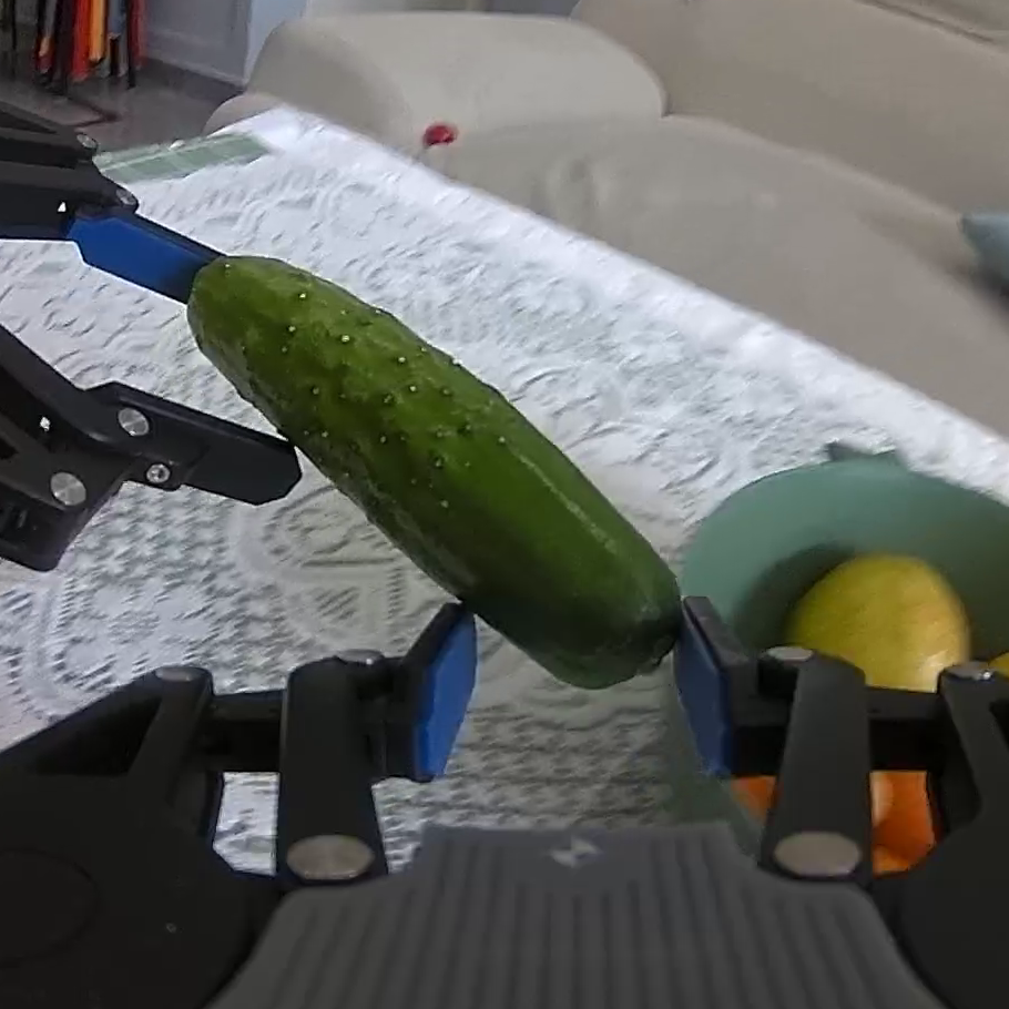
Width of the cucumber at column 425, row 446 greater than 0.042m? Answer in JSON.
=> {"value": false}
